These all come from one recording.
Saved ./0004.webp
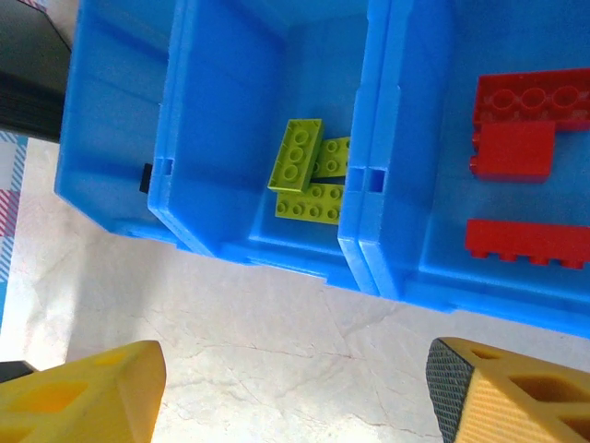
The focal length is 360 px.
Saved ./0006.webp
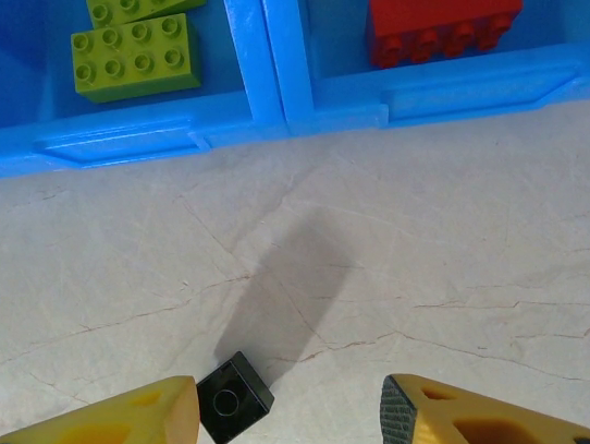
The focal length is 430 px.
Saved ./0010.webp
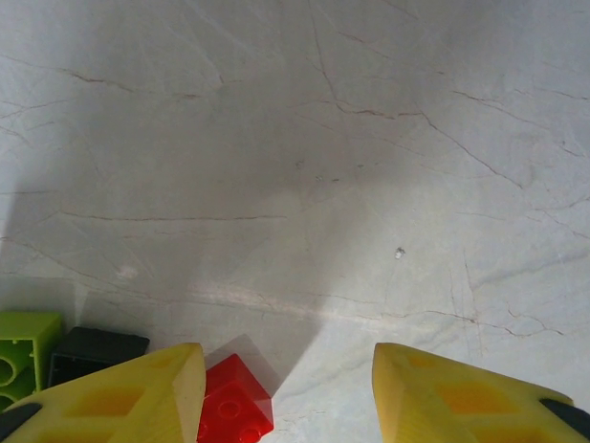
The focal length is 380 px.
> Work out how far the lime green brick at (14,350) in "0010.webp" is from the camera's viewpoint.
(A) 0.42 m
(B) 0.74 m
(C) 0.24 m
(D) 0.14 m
D
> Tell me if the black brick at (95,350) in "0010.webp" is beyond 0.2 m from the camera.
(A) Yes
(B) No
B
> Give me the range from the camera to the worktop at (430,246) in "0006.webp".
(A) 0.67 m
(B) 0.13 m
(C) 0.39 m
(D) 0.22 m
D
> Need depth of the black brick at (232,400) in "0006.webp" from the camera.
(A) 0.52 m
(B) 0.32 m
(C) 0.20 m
C
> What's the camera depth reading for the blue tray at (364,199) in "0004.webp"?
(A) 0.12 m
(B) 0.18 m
B
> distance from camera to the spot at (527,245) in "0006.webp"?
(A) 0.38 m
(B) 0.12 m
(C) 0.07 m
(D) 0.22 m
D
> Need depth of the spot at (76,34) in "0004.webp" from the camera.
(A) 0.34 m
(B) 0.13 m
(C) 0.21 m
A
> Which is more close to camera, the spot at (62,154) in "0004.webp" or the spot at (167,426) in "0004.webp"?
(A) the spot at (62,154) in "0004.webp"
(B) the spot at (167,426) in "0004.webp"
A
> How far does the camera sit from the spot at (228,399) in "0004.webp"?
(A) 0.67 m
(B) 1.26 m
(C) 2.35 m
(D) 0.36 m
D
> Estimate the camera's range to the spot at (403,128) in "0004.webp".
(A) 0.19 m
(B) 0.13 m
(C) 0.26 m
A
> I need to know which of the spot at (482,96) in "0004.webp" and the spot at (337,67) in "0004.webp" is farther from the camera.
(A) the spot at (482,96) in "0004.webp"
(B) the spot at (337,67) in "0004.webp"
B
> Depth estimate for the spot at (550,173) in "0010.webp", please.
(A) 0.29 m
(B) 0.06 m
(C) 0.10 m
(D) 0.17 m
D
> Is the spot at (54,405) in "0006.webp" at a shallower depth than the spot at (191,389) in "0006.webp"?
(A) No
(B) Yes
A
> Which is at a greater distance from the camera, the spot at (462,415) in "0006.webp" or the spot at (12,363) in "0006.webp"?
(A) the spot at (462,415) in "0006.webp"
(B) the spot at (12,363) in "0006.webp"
B
